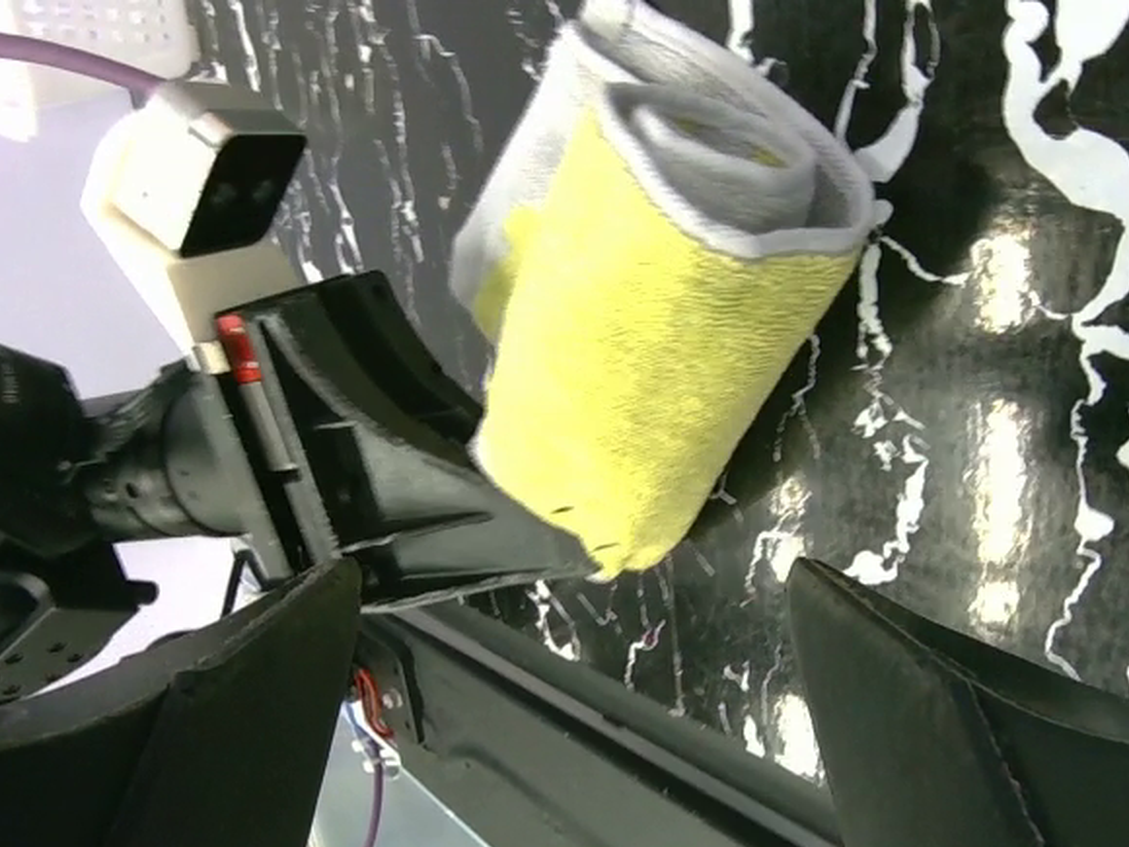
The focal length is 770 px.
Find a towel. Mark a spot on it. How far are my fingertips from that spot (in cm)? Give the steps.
Where the fingertips would meet: pixel (570, 575), depth: about 14.9 cm
Towel: pixel (664, 232), depth: about 15.0 cm
Forward = object depth - fingertip depth = 15.0 - 14.9 = 0.1 cm
Right of the fingertips: about 1.8 cm
Down from the fingertips: about -6.7 cm
Straight-line distance = sqrt(forward^2 + right^2 + down^2) = sqrt(0.1^2 + 1.8^2 + (-6.7)^2) = 6.9 cm
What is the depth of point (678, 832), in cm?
30.5
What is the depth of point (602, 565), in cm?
23.1
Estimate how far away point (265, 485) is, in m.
0.23
